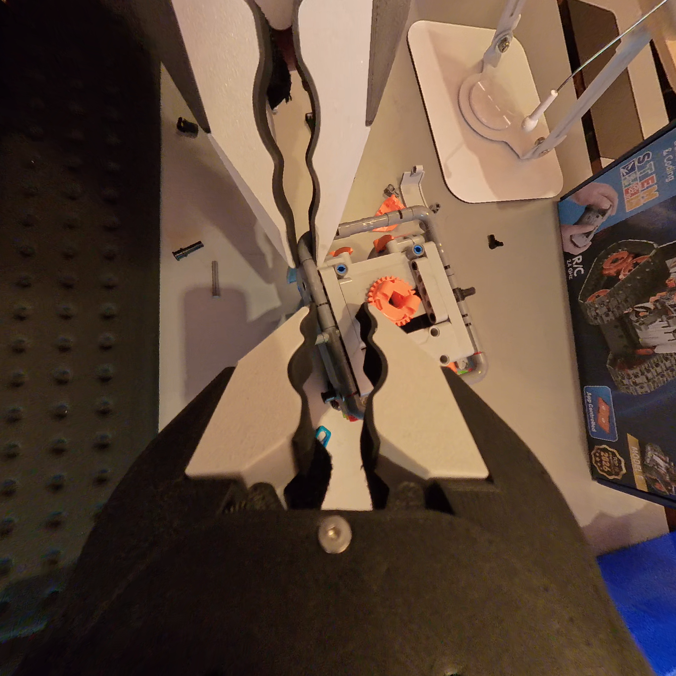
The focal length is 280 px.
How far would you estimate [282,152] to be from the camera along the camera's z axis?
267 mm

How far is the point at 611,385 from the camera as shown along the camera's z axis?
0.28 meters

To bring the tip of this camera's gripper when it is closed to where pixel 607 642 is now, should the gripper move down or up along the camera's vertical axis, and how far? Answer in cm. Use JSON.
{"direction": "down", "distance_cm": 5.9}

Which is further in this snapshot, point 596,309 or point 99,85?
point 596,309

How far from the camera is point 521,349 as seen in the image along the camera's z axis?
300mm

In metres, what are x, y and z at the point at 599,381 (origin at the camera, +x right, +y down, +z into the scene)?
(0.267, 0.044, 0.290)

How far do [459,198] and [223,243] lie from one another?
24.9cm

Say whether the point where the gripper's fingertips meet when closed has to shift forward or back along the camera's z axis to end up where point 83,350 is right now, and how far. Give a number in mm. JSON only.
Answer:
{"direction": "forward", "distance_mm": 36}

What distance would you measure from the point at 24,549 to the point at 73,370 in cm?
10.5

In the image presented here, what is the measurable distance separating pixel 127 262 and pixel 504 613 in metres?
0.26

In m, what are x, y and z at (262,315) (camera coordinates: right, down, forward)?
(-0.064, -0.019, 0.241)

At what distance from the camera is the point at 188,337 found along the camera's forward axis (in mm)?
224

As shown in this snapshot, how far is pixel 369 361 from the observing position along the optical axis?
10.7 centimetres

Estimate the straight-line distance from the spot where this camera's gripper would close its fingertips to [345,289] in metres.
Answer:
0.01

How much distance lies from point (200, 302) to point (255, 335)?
5.1 cm

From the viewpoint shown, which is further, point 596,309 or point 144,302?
point 596,309

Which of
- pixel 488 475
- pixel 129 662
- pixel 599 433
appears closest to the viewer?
pixel 129 662

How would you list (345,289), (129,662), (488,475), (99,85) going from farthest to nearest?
(99,85) → (345,289) → (488,475) → (129,662)

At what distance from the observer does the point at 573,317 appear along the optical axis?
1.047 feet

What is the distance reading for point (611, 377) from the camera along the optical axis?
279mm

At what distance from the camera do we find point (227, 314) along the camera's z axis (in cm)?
23.4

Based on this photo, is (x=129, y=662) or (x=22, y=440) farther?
(x=22, y=440)

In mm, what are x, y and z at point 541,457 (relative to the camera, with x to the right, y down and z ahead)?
(205, 120, 286)

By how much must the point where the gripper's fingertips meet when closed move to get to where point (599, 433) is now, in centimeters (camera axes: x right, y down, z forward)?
(26.6, 11.2, 13.6)

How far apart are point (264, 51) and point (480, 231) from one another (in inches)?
11.06

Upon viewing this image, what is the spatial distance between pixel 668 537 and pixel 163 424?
1.668ft

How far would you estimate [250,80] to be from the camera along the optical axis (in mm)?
101
